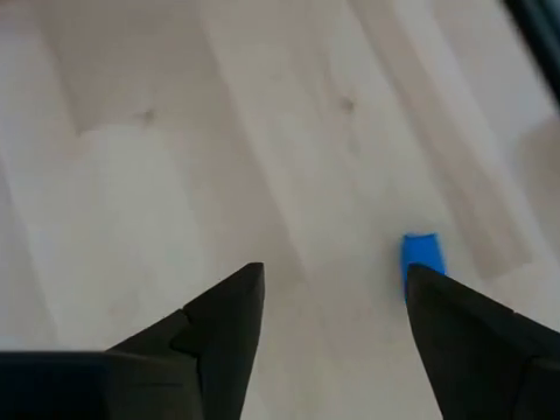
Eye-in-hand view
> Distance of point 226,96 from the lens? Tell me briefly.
By my estimate, point 226,96 is 234 mm from the camera.
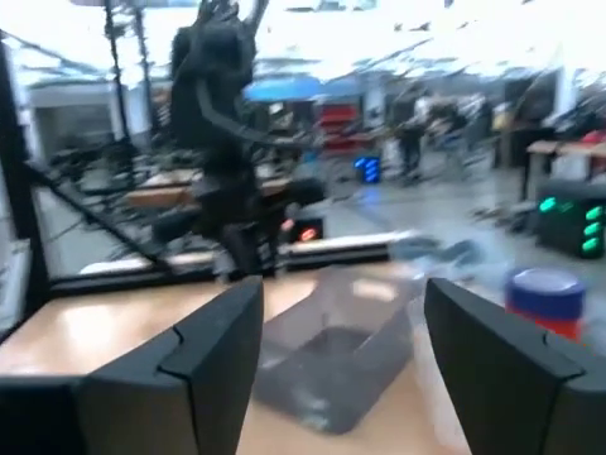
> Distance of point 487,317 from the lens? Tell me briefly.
By my estimate, point 487,317 is 77 mm from the camera.
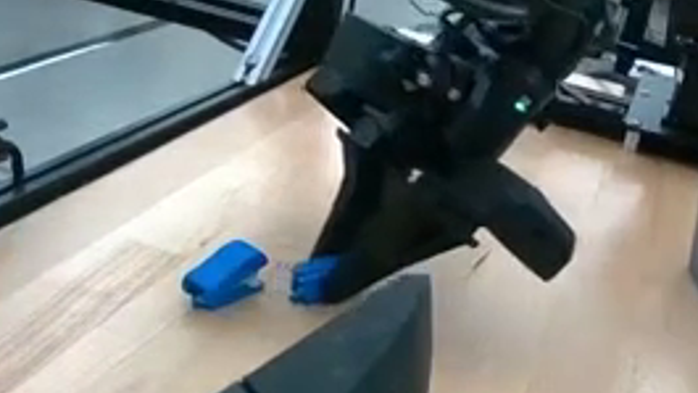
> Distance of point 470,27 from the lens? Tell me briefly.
By my estimate, point 470,27 is 397 mm from the camera.
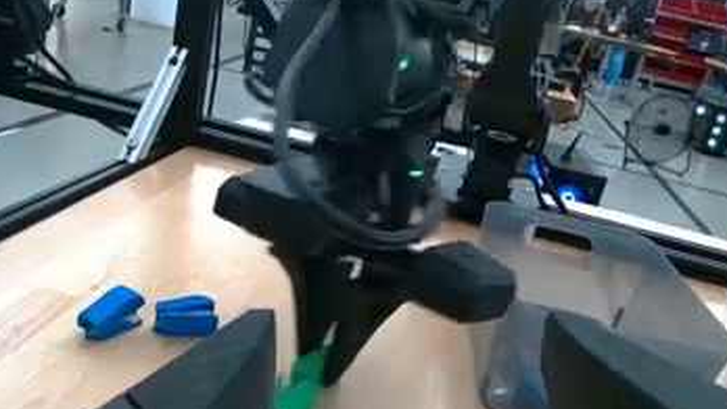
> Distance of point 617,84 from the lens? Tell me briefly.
By my estimate, point 617,84 is 4461 mm from the camera.
